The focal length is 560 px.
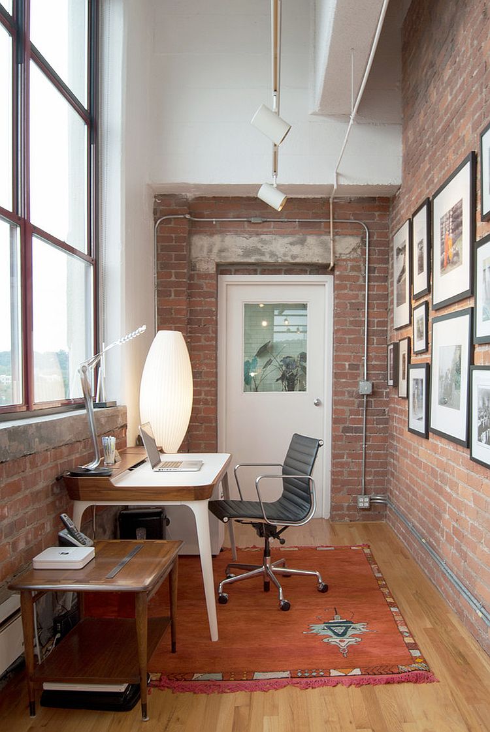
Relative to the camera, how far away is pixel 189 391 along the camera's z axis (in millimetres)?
4164

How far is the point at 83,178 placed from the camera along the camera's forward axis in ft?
12.2

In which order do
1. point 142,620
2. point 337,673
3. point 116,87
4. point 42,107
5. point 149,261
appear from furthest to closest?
point 149,261, point 116,87, point 42,107, point 337,673, point 142,620

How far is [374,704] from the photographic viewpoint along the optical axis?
2.24m

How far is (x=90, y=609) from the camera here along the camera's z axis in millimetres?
2654

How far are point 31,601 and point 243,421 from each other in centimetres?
306

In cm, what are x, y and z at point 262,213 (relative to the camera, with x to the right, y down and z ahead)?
(16, -133, 489)

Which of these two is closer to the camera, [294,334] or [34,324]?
[34,324]

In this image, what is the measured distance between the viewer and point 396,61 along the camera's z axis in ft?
14.7

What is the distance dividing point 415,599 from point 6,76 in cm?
347

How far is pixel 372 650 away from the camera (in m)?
2.65

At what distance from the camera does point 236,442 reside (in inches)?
199

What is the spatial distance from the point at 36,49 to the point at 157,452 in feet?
7.48

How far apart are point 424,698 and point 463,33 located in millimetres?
3222

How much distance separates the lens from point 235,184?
4570mm

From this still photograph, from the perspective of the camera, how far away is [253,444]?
5.04 metres

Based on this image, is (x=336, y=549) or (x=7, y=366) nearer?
(x=7, y=366)

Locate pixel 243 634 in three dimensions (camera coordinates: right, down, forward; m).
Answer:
(-0.01, 1.36, 2.84)

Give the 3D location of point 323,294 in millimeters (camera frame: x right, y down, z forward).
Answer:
(700, -642, 5035)

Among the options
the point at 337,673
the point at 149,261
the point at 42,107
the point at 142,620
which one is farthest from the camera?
the point at 149,261

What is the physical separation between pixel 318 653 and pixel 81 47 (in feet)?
12.8

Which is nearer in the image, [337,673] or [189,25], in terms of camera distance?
[337,673]

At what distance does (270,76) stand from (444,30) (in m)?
1.65
